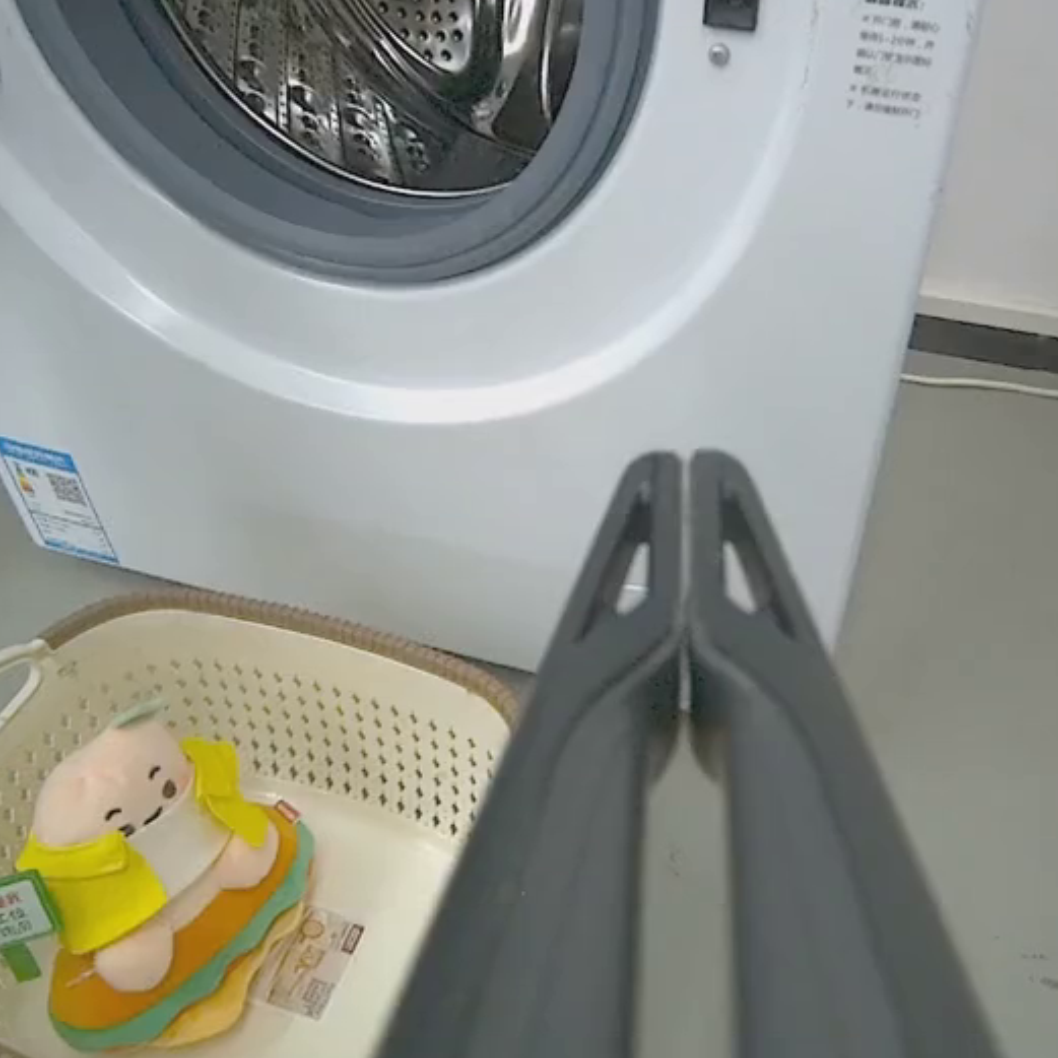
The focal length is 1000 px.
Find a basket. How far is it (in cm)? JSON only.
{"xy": [364, 719], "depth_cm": 58.3}
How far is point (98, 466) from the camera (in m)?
0.67
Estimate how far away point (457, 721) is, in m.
0.55
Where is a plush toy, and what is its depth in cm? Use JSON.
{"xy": [173, 866], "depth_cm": 48.1}
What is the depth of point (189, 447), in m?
0.63
